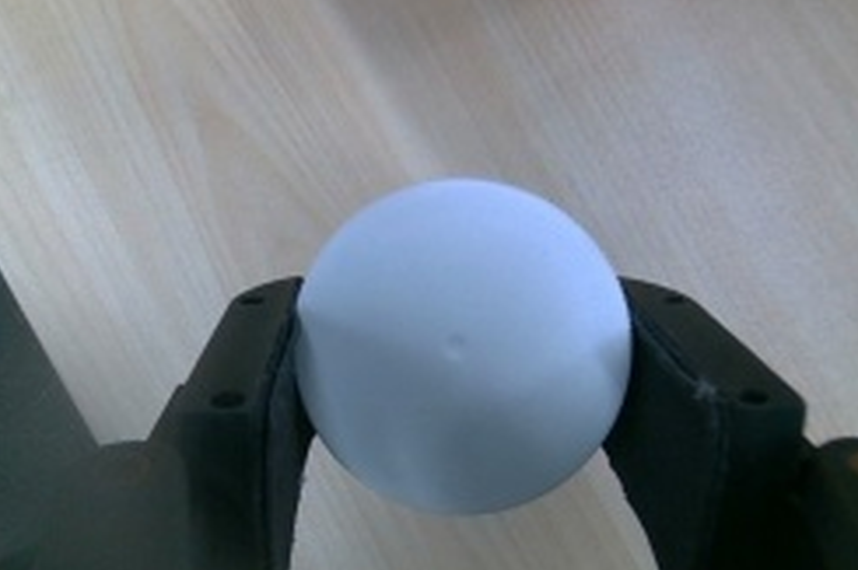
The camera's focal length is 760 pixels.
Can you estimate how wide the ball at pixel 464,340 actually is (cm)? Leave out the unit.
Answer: 4.0
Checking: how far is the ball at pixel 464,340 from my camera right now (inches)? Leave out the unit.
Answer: 3.4
